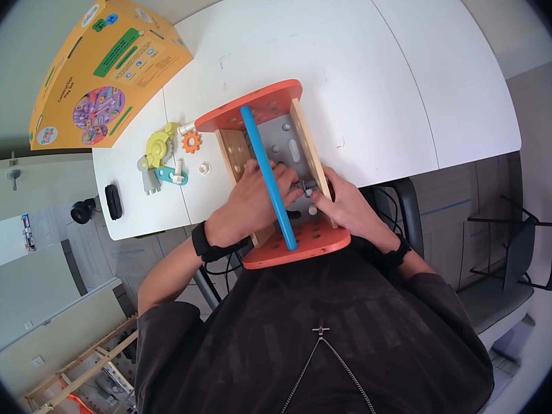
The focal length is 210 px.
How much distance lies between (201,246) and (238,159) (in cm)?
17.4

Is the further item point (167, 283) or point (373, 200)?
point (373, 200)

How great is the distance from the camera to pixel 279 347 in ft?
0.727

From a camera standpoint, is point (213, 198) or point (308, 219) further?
point (213, 198)

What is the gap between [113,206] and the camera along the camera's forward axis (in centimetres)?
54.5

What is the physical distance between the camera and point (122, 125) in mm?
472

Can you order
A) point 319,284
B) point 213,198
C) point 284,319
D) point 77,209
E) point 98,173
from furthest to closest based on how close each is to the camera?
point 77,209 > point 98,173 > point 213,198 > point 319,284 > point 284,319

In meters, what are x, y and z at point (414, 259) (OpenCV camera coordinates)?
(0.250, 0.096, 0.316)

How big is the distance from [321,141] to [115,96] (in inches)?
19.93

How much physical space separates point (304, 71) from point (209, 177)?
0.319 metres

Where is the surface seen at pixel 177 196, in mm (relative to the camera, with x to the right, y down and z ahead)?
(-252, -26, 500)

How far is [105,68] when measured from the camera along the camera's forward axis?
0.255 m

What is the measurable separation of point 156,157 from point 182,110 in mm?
134

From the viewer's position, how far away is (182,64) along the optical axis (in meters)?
0.416

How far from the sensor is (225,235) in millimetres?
297

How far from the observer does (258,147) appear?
29.4 centimetres

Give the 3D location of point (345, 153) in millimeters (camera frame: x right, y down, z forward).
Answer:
(142, -107, 405)

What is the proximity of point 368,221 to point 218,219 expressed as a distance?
239 millimetres

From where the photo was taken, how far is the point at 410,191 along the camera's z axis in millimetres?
389

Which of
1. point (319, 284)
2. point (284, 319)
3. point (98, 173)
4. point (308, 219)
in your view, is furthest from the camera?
point (98, 173)

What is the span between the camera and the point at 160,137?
43.8 centimetres

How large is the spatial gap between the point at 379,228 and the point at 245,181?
0.235 metres
